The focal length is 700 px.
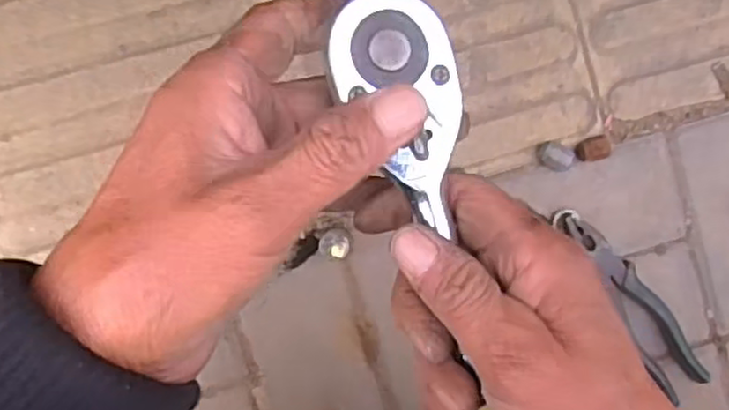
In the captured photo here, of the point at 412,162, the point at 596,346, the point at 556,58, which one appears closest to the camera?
the point at 596,346

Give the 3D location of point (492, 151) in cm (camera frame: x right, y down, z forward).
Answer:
(11.2, -4.5, 58.8)

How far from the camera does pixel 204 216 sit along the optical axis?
199 mm

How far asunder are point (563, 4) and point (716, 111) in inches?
6.60

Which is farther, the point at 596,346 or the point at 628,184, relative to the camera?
the point at 628,184

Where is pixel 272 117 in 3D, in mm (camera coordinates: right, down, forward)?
(-28, -28, 240)

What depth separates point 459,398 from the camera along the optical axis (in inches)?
9.54

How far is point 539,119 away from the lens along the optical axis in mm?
583

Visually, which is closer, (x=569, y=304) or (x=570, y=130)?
(x=569, y=304)

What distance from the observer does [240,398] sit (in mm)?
593

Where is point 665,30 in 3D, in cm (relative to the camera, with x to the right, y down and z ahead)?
(26.6, -15.3, 58.4)

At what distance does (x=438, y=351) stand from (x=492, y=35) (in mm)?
406

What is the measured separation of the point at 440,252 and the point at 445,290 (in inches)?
0.54

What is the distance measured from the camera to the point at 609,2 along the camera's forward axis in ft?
1.918

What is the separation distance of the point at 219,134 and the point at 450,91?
80 mm

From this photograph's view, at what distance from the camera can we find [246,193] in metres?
0.200

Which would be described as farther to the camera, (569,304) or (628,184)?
(628,184)

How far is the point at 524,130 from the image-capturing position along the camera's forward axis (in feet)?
1.913

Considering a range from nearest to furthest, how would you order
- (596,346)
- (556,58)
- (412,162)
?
1. (596,346)
2. (412,162)
3. (556,58)

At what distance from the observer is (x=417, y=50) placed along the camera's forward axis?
0.244 m

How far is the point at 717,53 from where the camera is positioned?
58.7cm

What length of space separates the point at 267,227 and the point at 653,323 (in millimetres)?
484

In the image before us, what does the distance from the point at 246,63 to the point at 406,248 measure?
0.258 feet
